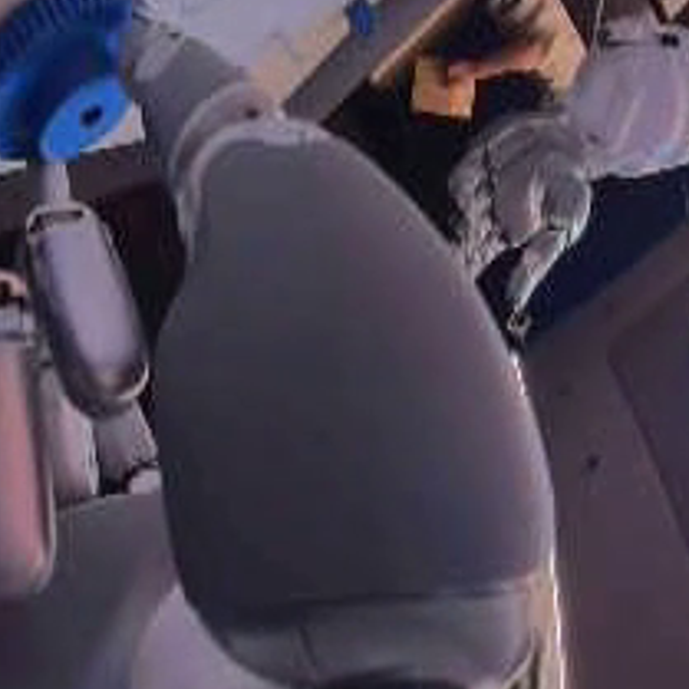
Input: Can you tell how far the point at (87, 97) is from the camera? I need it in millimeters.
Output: Looks like 93 millimeters.
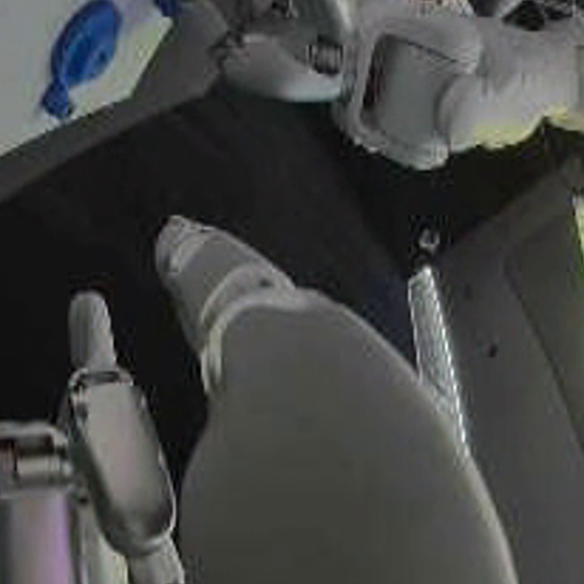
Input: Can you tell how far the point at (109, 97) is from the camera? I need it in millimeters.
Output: Looks like 360 millimeters.
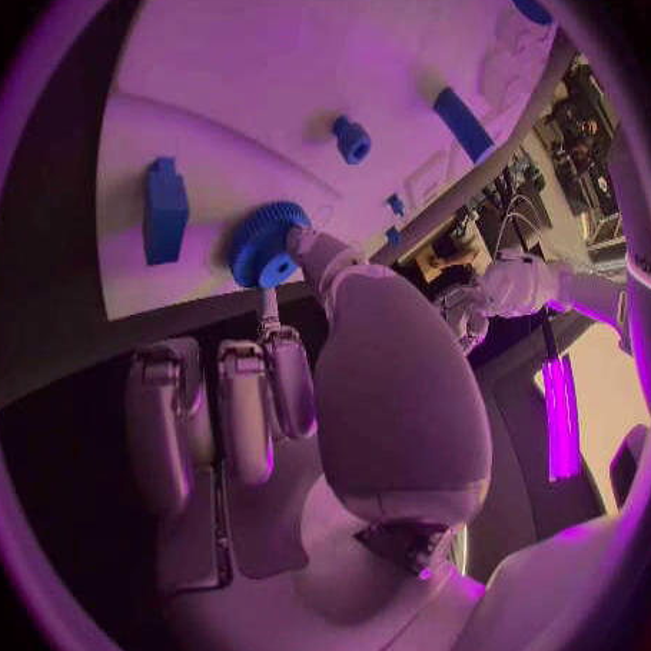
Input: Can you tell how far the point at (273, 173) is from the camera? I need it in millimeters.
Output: Looks like 83 millimeters.
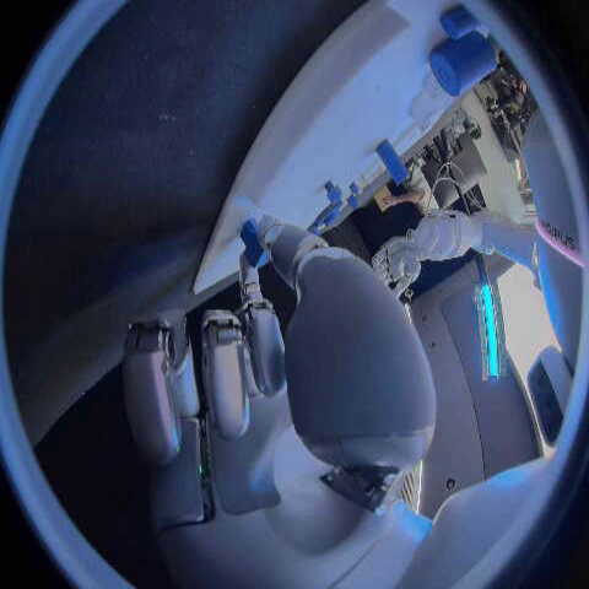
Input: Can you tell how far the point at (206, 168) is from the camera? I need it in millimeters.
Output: Looks like 61 millimeters.
